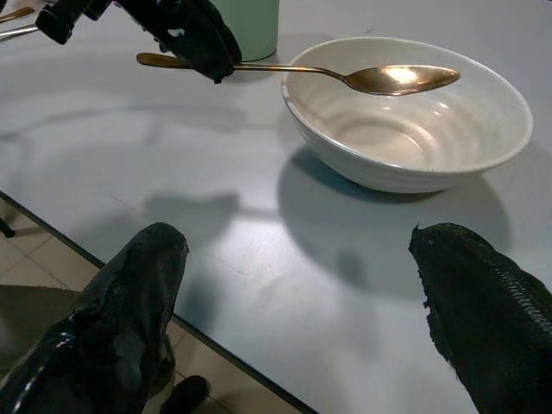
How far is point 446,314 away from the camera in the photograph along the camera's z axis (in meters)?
0.084

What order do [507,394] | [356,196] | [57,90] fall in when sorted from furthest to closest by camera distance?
[57,90], [356,196], [507,394]

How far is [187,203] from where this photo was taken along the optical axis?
249 millimetres

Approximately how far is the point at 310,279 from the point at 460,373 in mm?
132

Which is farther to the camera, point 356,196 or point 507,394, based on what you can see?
point 356,196

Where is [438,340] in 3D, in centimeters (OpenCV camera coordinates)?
(4.1, 3.4, 8.9)

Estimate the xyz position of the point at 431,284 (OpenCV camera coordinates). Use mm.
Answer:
(40, 21, 91)

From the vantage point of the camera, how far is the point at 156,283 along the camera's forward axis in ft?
0.261

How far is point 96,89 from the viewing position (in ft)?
1.105

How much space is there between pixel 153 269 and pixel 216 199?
173 mm

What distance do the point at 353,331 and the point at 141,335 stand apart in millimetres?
144

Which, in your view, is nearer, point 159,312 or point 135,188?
point 159,312

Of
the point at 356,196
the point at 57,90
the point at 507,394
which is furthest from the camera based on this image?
the point at 57,90

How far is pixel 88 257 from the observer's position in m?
0.230

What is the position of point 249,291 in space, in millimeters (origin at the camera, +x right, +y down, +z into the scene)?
(-16, 51, 206)

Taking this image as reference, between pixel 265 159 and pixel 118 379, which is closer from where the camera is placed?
pixel 118 379

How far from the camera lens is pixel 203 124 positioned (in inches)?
11.92

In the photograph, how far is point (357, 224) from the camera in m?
0.233

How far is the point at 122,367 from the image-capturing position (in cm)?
6.4

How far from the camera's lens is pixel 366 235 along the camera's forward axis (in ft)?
0.747

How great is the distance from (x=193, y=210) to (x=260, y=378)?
11.7 cm

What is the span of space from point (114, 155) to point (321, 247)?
0.183 m

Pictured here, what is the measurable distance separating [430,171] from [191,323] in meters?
0.154
